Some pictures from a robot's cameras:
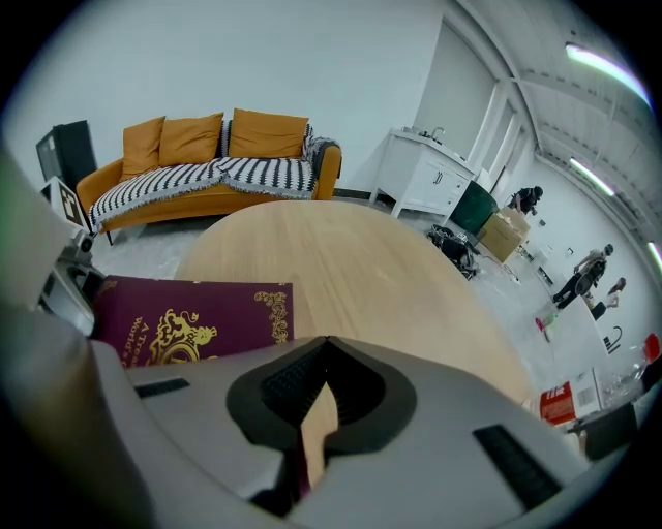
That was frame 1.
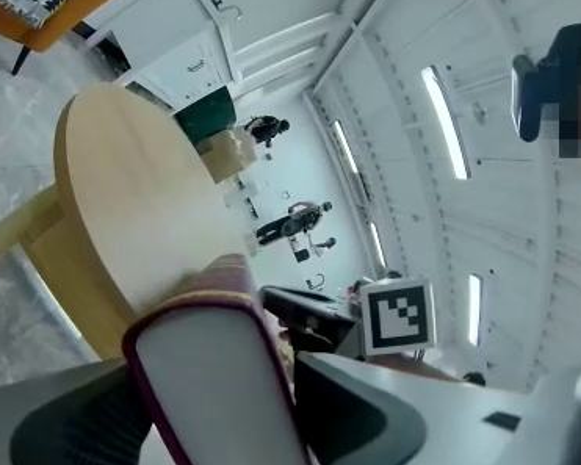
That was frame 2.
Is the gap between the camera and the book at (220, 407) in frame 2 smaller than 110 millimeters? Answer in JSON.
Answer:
{"result": true}
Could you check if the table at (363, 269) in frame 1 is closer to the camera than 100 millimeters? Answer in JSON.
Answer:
{"result": false}
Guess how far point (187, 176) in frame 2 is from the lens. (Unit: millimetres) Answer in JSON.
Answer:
{"result_mm": 376}
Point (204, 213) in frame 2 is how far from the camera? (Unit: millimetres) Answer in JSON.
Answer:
{"result_mm": 390}
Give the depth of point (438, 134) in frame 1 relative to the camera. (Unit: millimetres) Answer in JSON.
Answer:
{"result_mm": 1207}
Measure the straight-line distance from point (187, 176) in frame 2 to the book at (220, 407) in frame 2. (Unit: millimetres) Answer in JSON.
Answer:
{"result_mm": 376}
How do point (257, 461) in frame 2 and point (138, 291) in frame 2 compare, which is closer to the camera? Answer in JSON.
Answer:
{"result": "point (257, 461) in frame 2"}
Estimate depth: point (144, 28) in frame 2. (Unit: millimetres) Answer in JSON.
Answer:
{"result_mm": 993}
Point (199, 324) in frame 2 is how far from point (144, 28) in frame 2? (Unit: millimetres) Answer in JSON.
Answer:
{"result_mm": 1757}
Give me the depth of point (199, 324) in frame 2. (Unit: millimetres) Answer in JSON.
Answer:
{"result_mm": 82}
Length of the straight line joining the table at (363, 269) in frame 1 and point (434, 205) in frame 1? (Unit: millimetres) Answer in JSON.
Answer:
{"result_mm": 1788}
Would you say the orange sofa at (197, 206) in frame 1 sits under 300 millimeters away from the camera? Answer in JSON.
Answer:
{"result": false}
